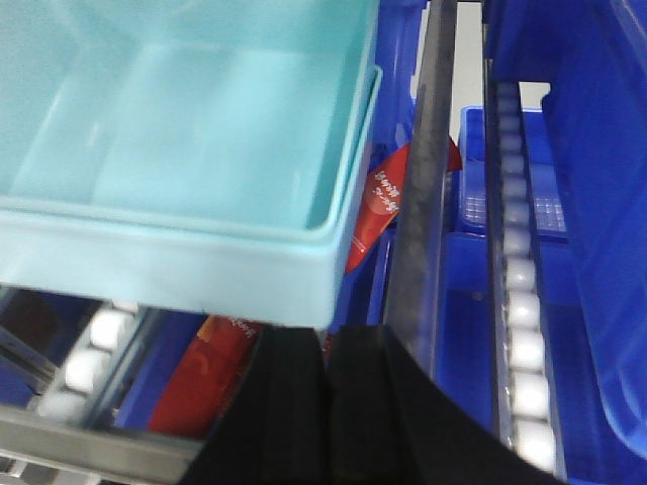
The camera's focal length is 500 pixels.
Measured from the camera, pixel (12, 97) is 40.5cm away.
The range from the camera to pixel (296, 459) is 7.3cm.
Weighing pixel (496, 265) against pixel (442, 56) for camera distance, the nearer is pixel (496, 265).
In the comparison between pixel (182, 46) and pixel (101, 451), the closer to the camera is pixel (101, 451).
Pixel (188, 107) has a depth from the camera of 44.4cm.
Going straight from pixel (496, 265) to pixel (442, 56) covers 22.8cm.
